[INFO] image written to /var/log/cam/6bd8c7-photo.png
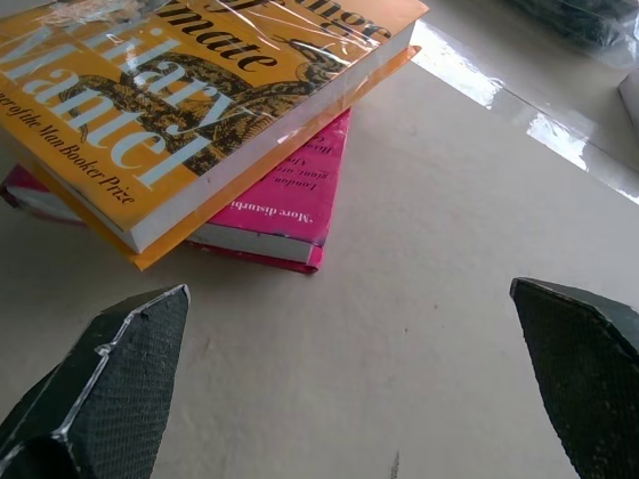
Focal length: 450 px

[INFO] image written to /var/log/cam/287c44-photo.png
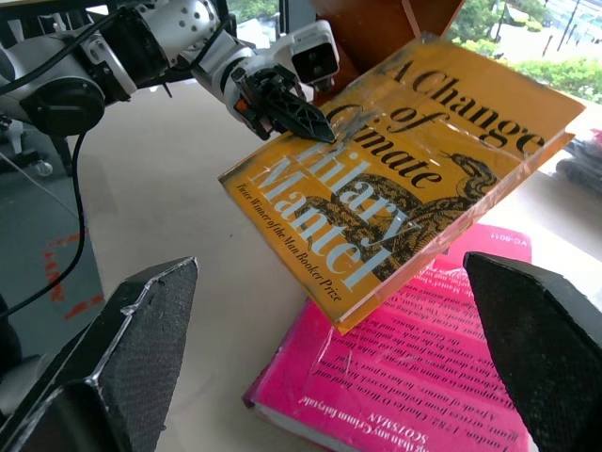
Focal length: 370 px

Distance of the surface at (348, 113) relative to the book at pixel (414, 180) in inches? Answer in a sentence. The actual distance between the book at pixel (414, 180) and the surface at (348, 113) is close to 3.6 in.
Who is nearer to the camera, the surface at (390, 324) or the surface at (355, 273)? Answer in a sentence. Between the surface at (390, 324) and the surface at (355, 273), the one more in the foreground is the surface at (355, 273).
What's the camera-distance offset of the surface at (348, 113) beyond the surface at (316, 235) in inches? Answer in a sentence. Relative to the surface at (316, 235), the surface at (348, 113) is further back by 2.5 in.
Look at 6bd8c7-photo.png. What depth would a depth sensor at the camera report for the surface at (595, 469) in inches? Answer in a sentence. The surface at (595, 469) lies at roughly 2.8 in from the camera.
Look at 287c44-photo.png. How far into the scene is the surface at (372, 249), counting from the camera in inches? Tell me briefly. The scene depth at the surface at (372, 249) is 8.6 in.
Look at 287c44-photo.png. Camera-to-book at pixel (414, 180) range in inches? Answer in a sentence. From the lens, the book at pixel (414, 180) is about 9.4 in away.
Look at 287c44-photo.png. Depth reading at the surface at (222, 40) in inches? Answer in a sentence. The surface at (222, 40) lies at roughly 13.8 in from the camera.
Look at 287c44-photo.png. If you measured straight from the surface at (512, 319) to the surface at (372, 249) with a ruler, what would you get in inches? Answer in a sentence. The direct distance between the surface at (512, 319) and the surface at (372, 249) works out to 5.5 in.
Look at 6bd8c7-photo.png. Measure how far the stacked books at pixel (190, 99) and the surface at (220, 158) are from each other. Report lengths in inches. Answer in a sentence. In the real scene, the stacked books at pixel (190, 99) and the surface at (220, 158) are separated by 1.3 in, point to point.
